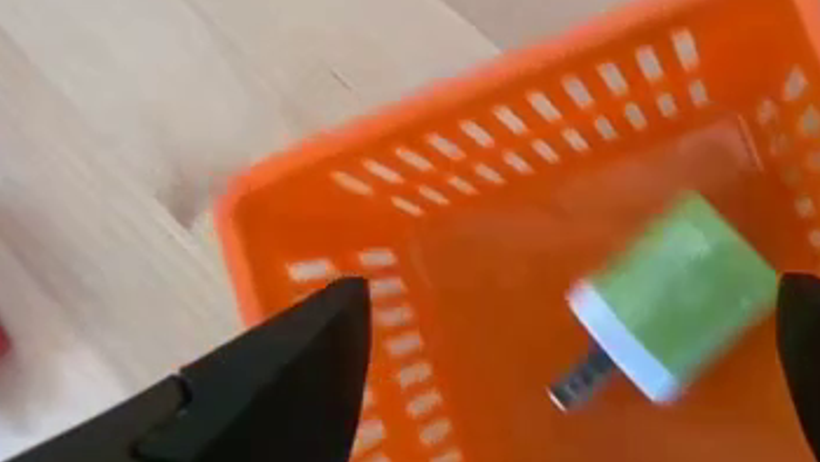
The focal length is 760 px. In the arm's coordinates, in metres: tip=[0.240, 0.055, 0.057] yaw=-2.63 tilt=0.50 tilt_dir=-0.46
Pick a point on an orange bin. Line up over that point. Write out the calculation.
Orange bin: pixel (483, 188)
Spot straight below the gripper: (625, 288)
Error right in the picture ≈ -0.038 m
Error up in the picture ≈ 0.020 m
Picture right, in the arm's axes = (cos(yaw), sin(yaw)) = (cos(-2.63), sin(-2.63)) = (-0.872, -0.490)
Picture up, in the arm's axes = (-sin(yaw), cos(yaw)) = (0.490, -0.872)
Move = error right × picture right + error up × picture up = -0.038 × (-0.872, -0.490) + 0.020 × (0.490, -0.872) = (0.043, 0.001) m
Target = tip + move = (0.240, 0.055) + (0.043, 0.001) = (0.283, 0.056) m
Distance to move = √(0.043² + 0.001²) = 0.043 m
Lined up before the move (within 0.02 m)? 0.043 ≥ 0.02, so no
